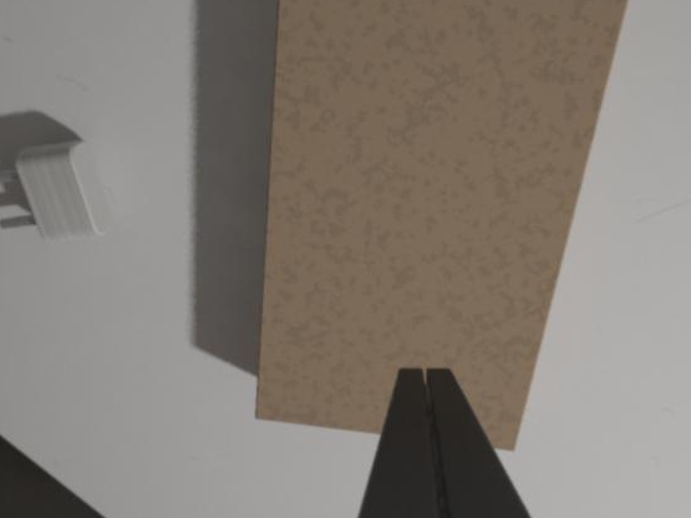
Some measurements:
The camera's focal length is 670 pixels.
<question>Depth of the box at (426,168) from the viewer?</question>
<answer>230 mm</answer>
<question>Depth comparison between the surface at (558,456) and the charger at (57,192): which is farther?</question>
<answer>The surface at (558,456)</answer>
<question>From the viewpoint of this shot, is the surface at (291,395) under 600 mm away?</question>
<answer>Yes</answer>
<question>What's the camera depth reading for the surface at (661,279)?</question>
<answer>268 mm</answer>
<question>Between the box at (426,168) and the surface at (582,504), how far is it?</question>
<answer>194 mm</answer>
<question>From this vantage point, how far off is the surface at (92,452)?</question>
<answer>331 mm</answer>
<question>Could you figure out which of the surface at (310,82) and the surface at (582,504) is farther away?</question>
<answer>The surface at (582,504)</answer>
